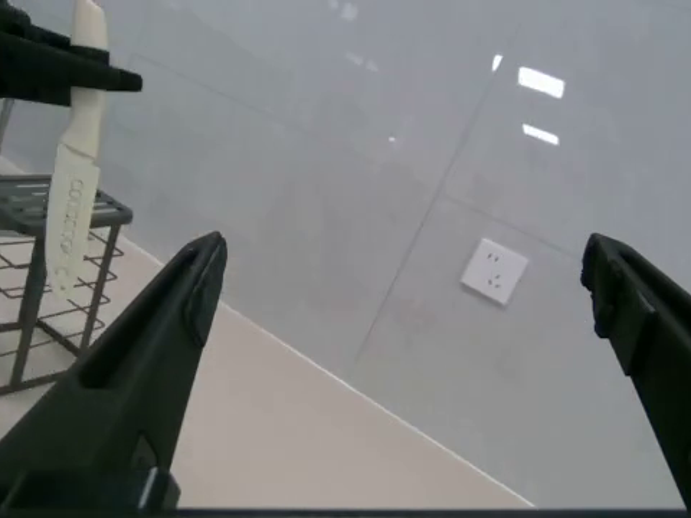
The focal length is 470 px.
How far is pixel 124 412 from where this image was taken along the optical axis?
0.07 meters

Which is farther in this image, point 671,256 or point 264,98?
point 264,98

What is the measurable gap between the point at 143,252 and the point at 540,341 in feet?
2.46

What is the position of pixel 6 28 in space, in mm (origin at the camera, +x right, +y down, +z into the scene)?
(-209, -143, 304)

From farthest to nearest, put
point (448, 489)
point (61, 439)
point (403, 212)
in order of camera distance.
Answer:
point (403, 212)
point (448, 489)
point (61, 439)

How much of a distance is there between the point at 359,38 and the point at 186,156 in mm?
447

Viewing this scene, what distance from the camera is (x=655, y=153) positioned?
660 mm

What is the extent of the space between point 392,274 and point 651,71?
1.669 ft

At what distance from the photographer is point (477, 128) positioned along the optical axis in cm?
76.4

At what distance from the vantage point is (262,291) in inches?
38.23

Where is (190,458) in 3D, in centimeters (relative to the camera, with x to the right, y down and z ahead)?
(-16.5, 21.5, 51.6)

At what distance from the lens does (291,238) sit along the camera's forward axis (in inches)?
36.65

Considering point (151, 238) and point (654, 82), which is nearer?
point (654, 82)

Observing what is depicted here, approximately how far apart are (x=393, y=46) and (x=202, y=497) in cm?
73.2

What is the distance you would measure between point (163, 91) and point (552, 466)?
1.06 m

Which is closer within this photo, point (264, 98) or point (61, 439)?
point (61, 439)

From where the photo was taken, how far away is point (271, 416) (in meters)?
0.64

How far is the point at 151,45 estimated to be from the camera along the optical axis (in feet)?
3.46

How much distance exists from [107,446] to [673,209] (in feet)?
2.57

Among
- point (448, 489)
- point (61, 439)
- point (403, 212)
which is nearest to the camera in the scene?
point (61, 439)

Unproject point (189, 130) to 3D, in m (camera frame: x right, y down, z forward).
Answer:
(-0.330, -0.274, 1.024)

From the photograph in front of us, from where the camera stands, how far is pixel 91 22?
0.30 metres

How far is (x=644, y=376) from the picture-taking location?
94 millimetres
